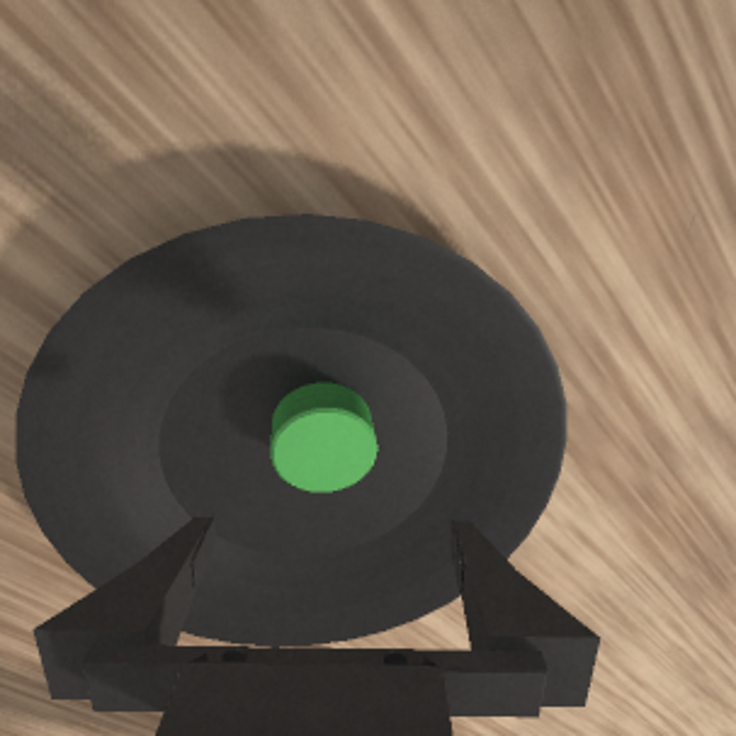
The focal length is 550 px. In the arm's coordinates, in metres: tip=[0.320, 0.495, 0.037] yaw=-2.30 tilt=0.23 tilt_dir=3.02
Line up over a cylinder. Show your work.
Cylinder: at (321, 438)
Going straight down, the gripper lands at: (324, 438)
Offset right in the image ≈ -0.001 m
Offset up in the image ≈ -0.001 m
Image right, in the arm's axes = (cos(yaw), sin(yaw)) = (cos(-2.30), sin(-2.30)) = (-0.666, -0.746)
Image up, in the arm's axes = (-sin(yaw), cos(yaw)) = (0.746, -0.666)
Move = offset right × image right + offset up × image up = -0.001 × (-0.666, -0.746) + (-0.001) × (0.746, -0.666) = (0.000, 0.001) m
Target = tip + move = (0.320, 0.495) + (0.000, 0.001) = (0.320, 0.496) m
Distance to move = √(0.000² + 0.001²) = 0.001 m
Lined up before the move (within 0.02 m)? 0.001 < 0.02, so yes
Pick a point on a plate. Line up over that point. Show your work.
Plate: at (212, 382)
Going straight down, the gripper lands at: (324, 438)
Offset right in the image ≈ -0.042 m
Offset up in the image ≈ 0.014 m
Image right, in the arm's axes = (cos(yaw), sin(yaw)) = (cos(-2.30), sin(-2.30)) = (-0.666, -0.746)
Image up, in the arm's axes = (-sin(yaw), cos(yaw)) = (0.746, -0.666)
Move = offset right × image right + offset up × image up = -0.042 × (-0.666, -0.746) + 0.014 × (0.746, -0.666) = (0.038, 0.022) m
Target = tip + move = (0.320, 0.495) + (0.038, 0.022) = (0.358, 0.517) m
Distance to move = √(0.038² + 0.022²) = 0.044 m
Lined up before the move (within 0.02 m)? 0.044 ≥ 0.02, so no
